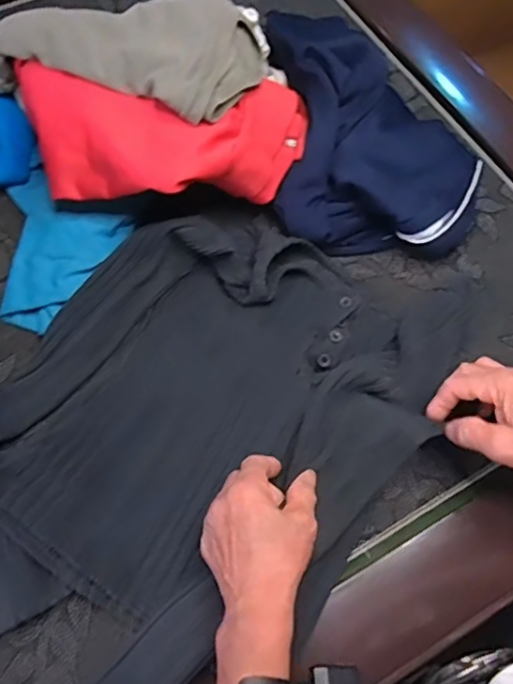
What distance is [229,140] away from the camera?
20.47 inches

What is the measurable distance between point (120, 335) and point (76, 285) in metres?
0.063

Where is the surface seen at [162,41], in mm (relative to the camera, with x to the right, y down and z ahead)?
(-83, -265, 505)

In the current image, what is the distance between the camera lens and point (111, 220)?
582mm

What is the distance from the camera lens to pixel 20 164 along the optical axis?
1.980 ft

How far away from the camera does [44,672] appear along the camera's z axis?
44.9 cm

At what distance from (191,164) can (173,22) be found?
0.131 m

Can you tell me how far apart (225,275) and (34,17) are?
0.303m

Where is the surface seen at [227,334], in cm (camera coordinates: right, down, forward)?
(-2.7, -0.7, 53.6)

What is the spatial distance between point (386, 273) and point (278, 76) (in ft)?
0.789

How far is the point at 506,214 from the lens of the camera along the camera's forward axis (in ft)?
2.006

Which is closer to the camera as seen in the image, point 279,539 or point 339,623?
point 279,539

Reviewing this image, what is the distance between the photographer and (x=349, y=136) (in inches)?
22.13

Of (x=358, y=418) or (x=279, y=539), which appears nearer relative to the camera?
(x=279, y=539)

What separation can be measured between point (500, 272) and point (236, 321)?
27.2 centimetres

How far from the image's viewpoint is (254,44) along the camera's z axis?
0.530 meters

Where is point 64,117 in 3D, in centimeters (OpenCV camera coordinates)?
(-17.4, -20.4, 52.2)

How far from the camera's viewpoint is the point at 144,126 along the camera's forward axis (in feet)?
1.691

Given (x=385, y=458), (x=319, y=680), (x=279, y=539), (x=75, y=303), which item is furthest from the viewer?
(x=75, y=303)

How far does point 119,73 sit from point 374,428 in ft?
1.247

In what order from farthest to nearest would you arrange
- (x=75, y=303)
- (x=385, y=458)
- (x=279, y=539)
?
(x=75, y=303) → (x=385, y=458) → (x=279, y=539)

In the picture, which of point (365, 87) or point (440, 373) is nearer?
point (440, 373)

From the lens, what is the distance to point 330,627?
21.94 inches
